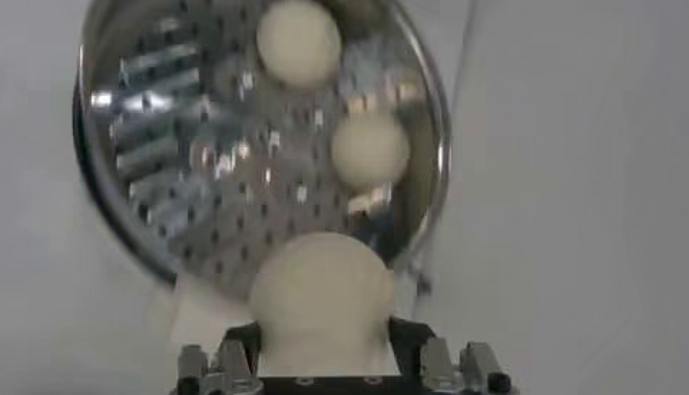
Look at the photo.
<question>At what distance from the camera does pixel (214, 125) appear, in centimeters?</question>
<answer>Approx. 38.8 centimeters.</answer>
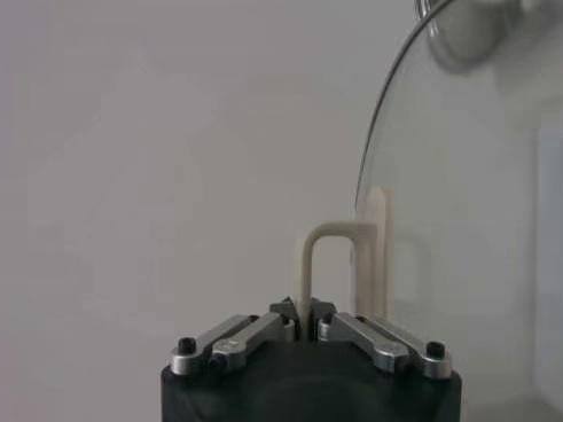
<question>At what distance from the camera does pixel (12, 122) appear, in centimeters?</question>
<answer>Approx. 57.1 centimeters.</answer>
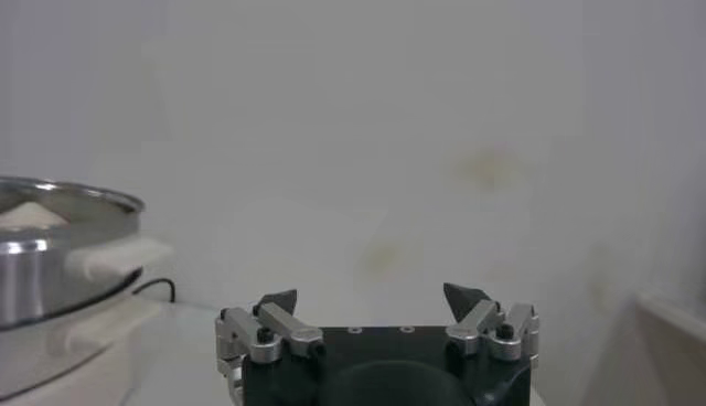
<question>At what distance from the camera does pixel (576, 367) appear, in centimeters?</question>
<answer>Approx. 63.5 centimeters.</answer>
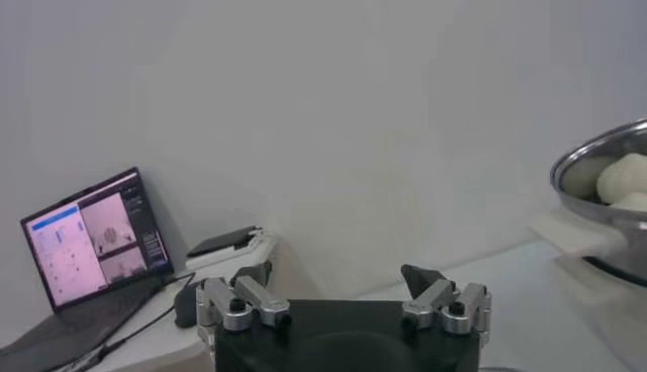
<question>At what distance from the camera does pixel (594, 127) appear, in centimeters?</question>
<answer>Approx. 58.8 centimeters.</answer>
